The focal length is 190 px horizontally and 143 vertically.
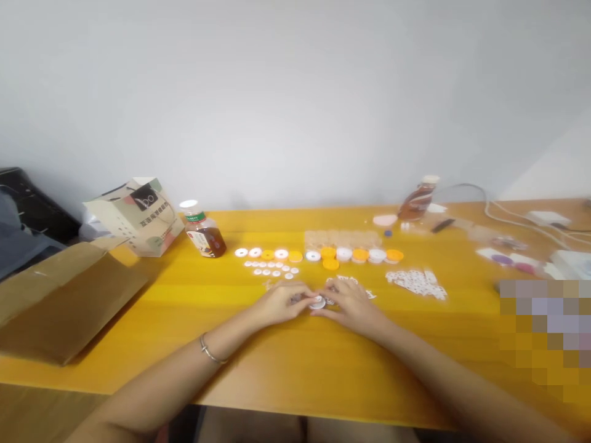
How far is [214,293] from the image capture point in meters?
0.389

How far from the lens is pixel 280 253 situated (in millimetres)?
485

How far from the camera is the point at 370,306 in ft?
1.065

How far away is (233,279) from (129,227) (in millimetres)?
291

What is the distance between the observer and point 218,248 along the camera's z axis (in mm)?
475

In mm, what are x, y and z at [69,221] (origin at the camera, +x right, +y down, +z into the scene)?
(-1808, 2, 1274)

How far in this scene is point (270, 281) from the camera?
1.372 ft

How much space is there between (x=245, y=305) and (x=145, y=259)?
0.330m

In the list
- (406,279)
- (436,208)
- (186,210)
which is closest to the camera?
(186,210)

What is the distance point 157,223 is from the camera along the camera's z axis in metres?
0.449

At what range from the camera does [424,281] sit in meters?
0.432

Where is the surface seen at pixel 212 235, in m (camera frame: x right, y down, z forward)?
(-0.205, 0.045, 0.449)

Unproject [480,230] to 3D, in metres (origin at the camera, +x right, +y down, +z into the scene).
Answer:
(0.468, 0.032, 0.592)

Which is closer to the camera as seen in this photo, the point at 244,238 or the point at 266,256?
the point at 266,256

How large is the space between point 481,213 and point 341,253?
48.6 cm

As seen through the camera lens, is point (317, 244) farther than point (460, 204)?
No

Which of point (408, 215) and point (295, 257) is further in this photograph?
point (408, 215)

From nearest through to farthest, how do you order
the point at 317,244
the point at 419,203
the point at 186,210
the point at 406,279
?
the point at 186,210
the point at 406,279
the point at 317,244
the point at 419,203

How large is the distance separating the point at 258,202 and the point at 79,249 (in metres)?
1.068

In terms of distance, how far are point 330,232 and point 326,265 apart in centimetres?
12.3

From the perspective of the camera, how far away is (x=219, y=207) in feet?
4.134

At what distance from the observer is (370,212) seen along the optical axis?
2.193 feet

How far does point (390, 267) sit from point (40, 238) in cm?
145.0
